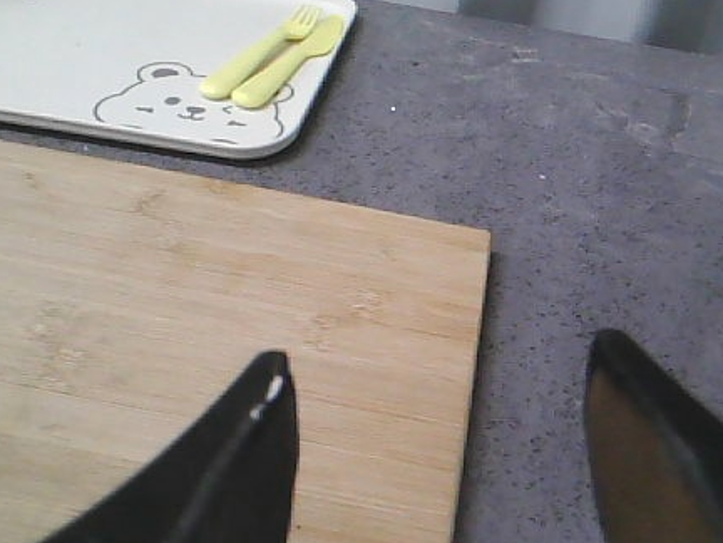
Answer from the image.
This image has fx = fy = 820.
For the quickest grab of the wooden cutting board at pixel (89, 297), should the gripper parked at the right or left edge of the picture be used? Left
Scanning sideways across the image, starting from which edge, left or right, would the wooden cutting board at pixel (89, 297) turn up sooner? Left
